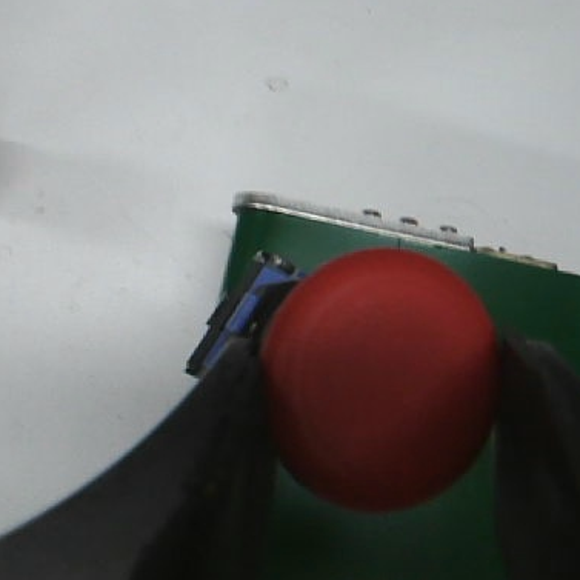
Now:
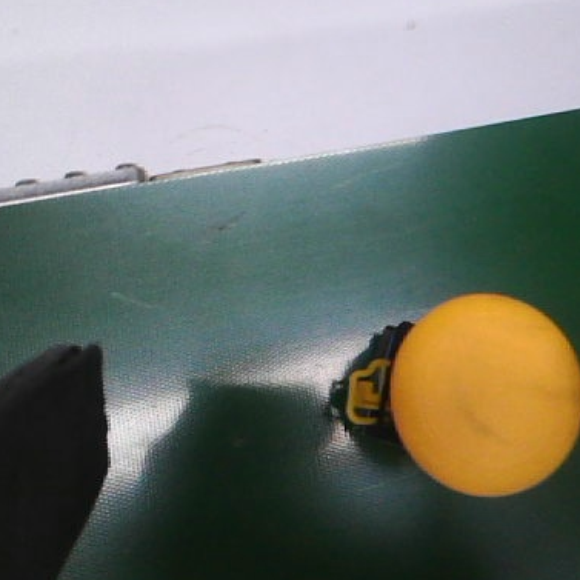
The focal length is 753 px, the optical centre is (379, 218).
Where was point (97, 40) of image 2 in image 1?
[398, 96]
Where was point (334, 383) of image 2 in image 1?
hidden
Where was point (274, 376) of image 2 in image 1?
hidden
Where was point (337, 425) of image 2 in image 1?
hidden
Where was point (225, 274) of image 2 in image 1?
hidden
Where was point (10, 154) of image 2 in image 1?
[303, 162]
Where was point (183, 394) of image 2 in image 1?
hidden
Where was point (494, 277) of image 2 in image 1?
out of view
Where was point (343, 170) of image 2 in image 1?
out of view
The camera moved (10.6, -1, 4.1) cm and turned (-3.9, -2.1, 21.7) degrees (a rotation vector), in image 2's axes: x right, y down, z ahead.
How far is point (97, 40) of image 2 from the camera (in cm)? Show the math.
Match in image 1: (398, 96)
Lens distortion: small
Corrected for the turn = (398, 96) rotated by (3.9, 2.1, -21.7) degrees = (369, 40)
Disparity in x = 369 - 97 = 272 px
Pixels from centre = 369 - 379 = -10 px
Depth = (focal length * move right - pixels from centre * move ahead) / disparity = (753 * 10.6 - (-10) * 4.1) / 272 = (7981.8 - (-41)) / 272 = 8022.8 / 272 = 29.5 cm
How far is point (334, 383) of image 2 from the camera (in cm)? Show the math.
Match in image 1: hidden, so can't triangulate
Depth by eye ~ 21.3 cm
